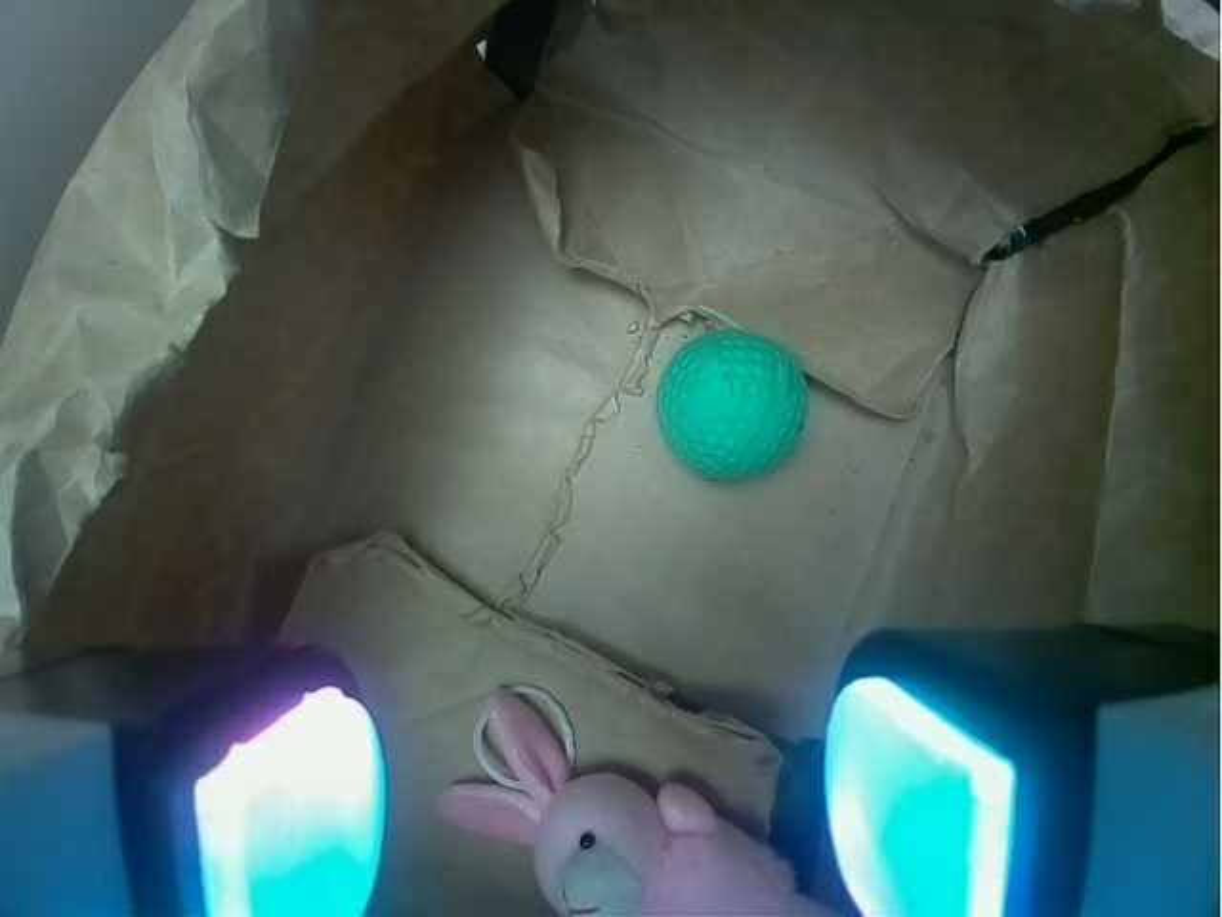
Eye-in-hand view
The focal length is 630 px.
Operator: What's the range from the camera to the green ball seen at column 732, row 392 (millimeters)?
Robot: Roughly 157 millimeters.
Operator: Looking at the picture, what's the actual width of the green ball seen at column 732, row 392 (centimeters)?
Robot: Somewhere near 3.9 centimeters.
